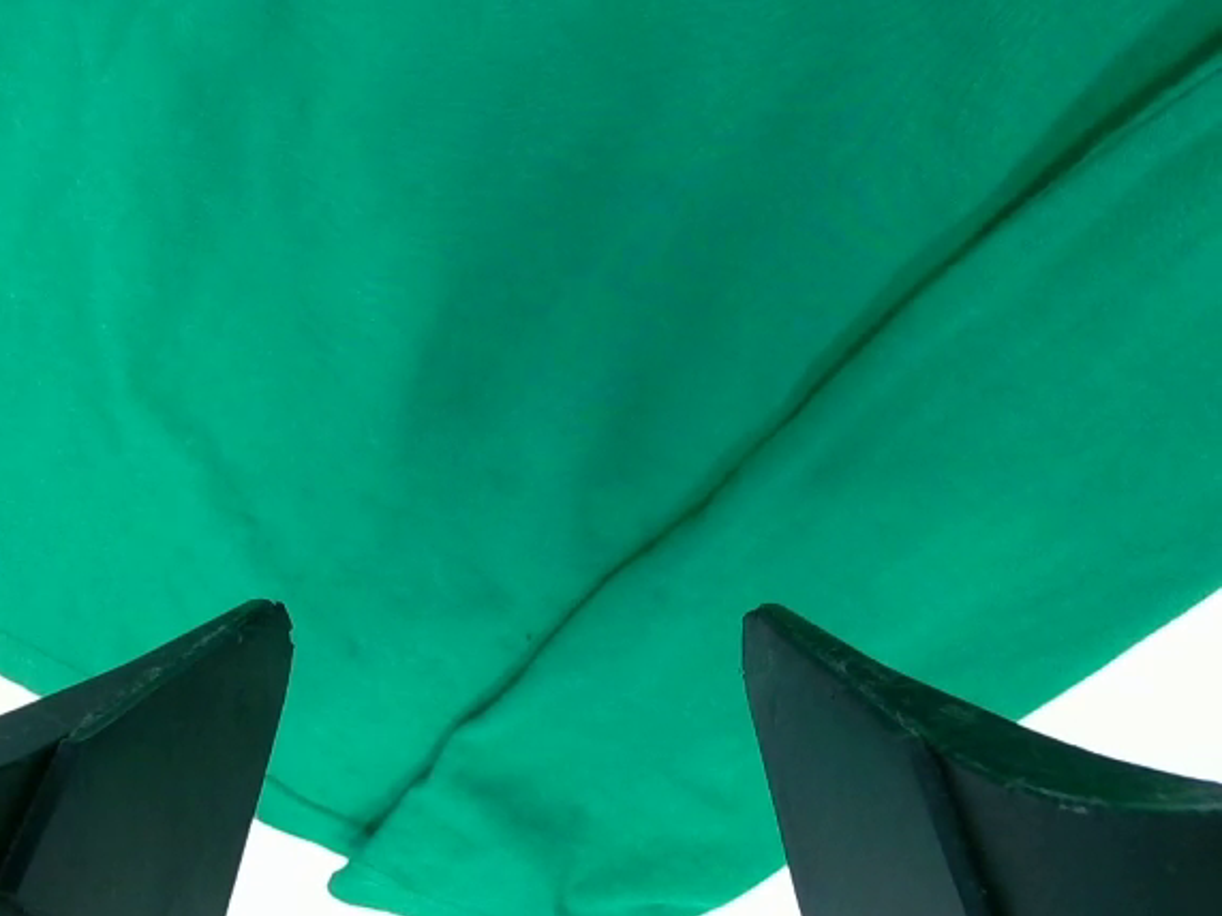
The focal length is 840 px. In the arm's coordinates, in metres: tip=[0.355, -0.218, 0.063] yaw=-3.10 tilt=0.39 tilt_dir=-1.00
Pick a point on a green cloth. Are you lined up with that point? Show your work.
Green cloth: at (521, 334)
Where the gripper would land: (554, 492)
Gap right in the picture ≈ -0.006 m
Gap up in the picture ≈ 0.036 m
Picture right, in the arm's axes = (cos(yaw), sin(yaw)) = (cos(-3.10), sin(-3.10)) = (-0.999, -0.042)
Picture up, in the arm's axes = (-sin(yaw), cos(yaw)) = (0.042, -0.999)
Move = gap right × picture right + gap up × picture up = -0.006 × (-0.999, -0.042) + 0.036 × (0.042, -0.999) = (0.008, -0.036) m
Goal = tip + move = (0.355, -0.218) + (0.008, -0.036) = (0.363, -0.254) m
Length of the move = √(0.008² + (-0.036)²) = 0.037 m
Lined up (within 0.02 m)? 0.037 ≥ 0.02, so no
